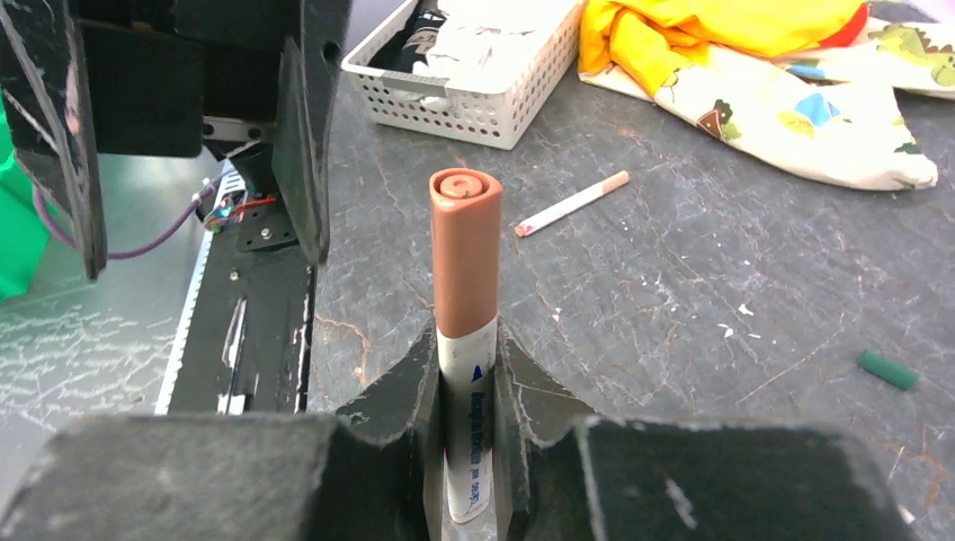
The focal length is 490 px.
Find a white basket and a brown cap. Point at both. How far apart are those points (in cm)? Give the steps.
White basket: at (492, 113), depth ≈ 48.6 cm
Brown cap: at (465, 191), depth ≈ 8.0 cm
Offset across the image ≈ 14.7 cm
Depth offset = 48.6 − 8.0 = 40.6 cm
Distance = √(offset across the image² + depth offset²) = √(14.7² + 40.6²) = 43.2 cm
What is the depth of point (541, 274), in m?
0.422
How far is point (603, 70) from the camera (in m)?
0.567
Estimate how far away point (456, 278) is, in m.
0.087
